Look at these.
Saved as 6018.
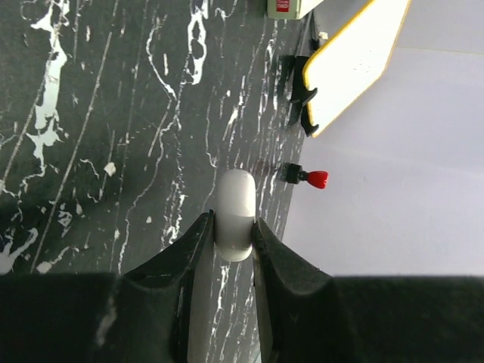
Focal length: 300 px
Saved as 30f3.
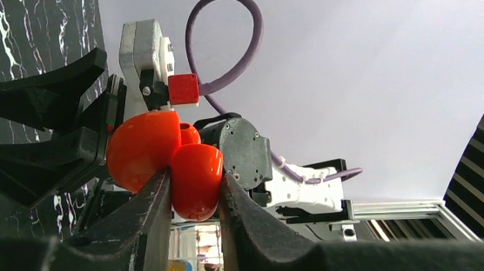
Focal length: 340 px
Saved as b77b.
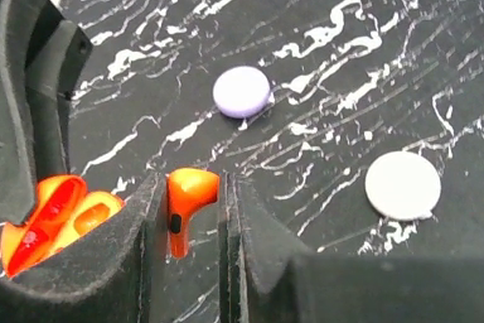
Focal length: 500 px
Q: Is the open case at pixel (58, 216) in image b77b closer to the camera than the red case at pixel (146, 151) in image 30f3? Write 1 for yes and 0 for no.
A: 0
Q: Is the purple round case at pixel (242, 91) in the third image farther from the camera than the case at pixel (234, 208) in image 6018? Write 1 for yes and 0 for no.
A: 1
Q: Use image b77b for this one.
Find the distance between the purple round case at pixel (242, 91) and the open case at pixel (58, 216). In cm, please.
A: 24.6 cm.
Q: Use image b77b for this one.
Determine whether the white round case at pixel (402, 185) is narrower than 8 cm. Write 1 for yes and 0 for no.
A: 1
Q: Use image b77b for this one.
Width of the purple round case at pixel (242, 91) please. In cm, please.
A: 5.1 cm.
